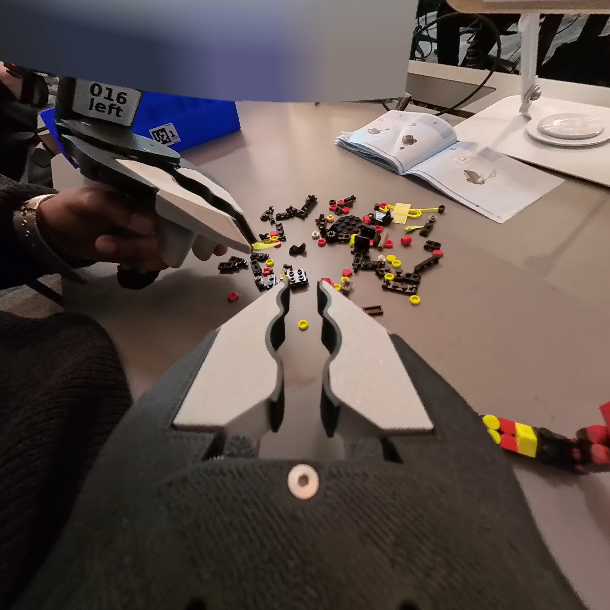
### What's the distance from my viewpoint to pixel (551,557)?
1: 44 millimetres
2: 27 millimetres
1

### What's the distance from my viewpoint to pixel (582,148)?
1: 435 millimetres
2: 292 millimetres
3: 196 millimetres
2

### What's the distance from my viewpoint to pixel (50,249)?
1: 218 millimetres
2: 151 millimetres
3: 314 millimetres
1

### What's the distance from my viewpoint to pixel (422,303)?
1: 46 millimetres
2: 21 millimetres
3: 213 millimetres
4: 99 millimetres
3

### What's the distance from my viewpoint to pixel (411,571)?
1: 40 millimetres
2: 13 millimetres
3: 22 millimetres
4: 7 millimetres
1

